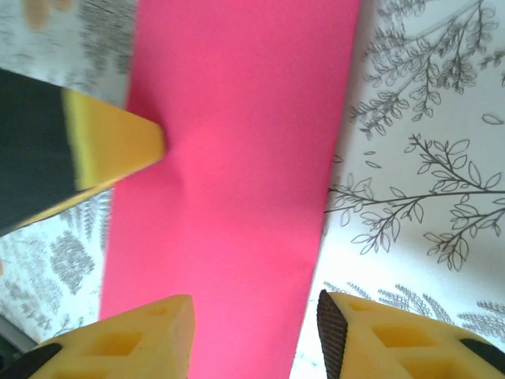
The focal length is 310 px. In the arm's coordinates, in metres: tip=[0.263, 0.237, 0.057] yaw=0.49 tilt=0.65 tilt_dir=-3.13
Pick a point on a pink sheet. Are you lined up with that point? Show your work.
Pink sheet: pixel (241, 79)
Spot straight below the gripper: (319, 257)
Error right in the picture: about -0.031 m
Error up in the picture: about 0.076 m
Picture right, in the arm's axes = (cos(yaw), sin(yaw)) = (cos(0.49), sin(0.49)) = (0.882, 0.471)
Picture up, in the arm's axes = (-sin(yaw), cos(yaw)) = (-0.471, 0.882)
Move = error right * picture right + error up * picture up = -0.031 * (0.882, 0.471) + 0.076 * (-0.471, 0.882) = (-0.063, 0.052) m
Goal = tip + move = (0.263, 0.237) + (-0.063, 0.052) = (0.200, 0.289) m
Distance to move = sqrt((-0.063)^2 + 0.052^2) = 0.082 m
Lined up (within 0.02 m)? 0.082 >= 0.02, so no
